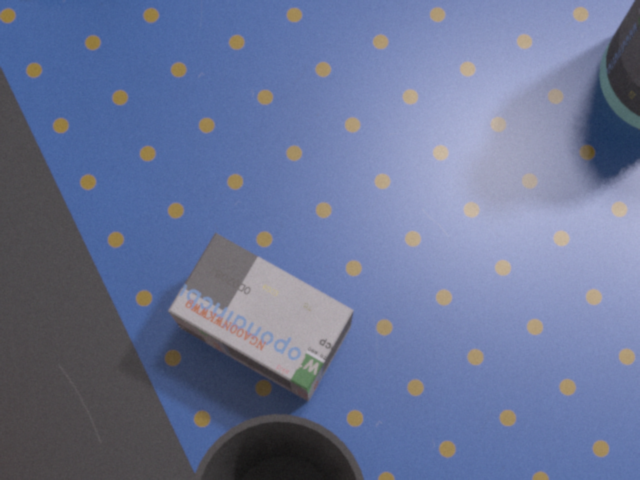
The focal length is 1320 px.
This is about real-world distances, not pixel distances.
Distance from the spot at (x=223, y=467) to the spot at (x=533, y=382)?
0.156 metres
How far is the box at (x=261, y=316) from me, looking through this camera?
0.576 metres
From where the camera stands, is the spot at (x=223, y=467) or the spot at (x=367, y=10) closer?
the spot at (x=223, y=467)
From this vantage point, how far off is the spot at (x=533, y=382)?
0.625 metres
Looking at this photo, what's the depth of the spot at (x=253, y=460)?
0.603 metres
Depth reading at the spot at (x=220, y=242)?
0.583 metres
Could you check if the spot at (x=294, y=325) is closer to the camera than 1 metre?
yes
Under 0.3 metres from the camera, the spot at (x=617, y=12)?
no
